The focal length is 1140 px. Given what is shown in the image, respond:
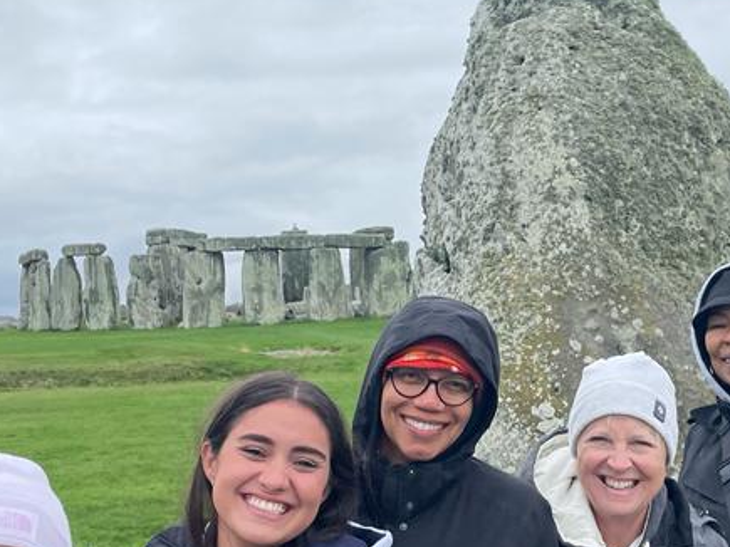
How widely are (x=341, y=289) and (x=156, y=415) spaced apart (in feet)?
64.8

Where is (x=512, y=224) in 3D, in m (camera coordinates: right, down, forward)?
(0.78, -0.26, 5.94)

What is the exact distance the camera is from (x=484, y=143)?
6.25 meters

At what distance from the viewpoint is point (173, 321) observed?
36802mm

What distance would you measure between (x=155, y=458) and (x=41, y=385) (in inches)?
361

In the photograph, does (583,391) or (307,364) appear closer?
(583,391)

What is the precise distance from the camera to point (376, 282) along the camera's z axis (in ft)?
122

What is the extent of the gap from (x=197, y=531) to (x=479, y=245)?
3.61 m

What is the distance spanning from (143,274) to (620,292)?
31794 millimetres

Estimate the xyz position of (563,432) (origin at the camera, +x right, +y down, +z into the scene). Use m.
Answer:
(0.61, 0.49, 3.45)

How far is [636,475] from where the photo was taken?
2.98 m

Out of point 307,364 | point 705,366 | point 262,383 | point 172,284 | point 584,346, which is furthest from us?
point 172,284

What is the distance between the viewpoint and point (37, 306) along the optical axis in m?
39.2

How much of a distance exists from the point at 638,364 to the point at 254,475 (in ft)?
3.84

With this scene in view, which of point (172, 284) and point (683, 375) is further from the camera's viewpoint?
point (172, 284)

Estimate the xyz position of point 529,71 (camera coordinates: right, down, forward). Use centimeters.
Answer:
(91, -112, 625)

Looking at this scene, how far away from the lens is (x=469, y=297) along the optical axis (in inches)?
234

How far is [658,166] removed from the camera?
19.9 ft

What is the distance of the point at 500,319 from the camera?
5.68 meters

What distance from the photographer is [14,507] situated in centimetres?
237

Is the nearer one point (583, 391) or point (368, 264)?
point (583, 391)

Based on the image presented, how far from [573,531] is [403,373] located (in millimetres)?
649

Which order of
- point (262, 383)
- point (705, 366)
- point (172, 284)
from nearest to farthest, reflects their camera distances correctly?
point (262, 383), point (705, 366), point (172, 284)
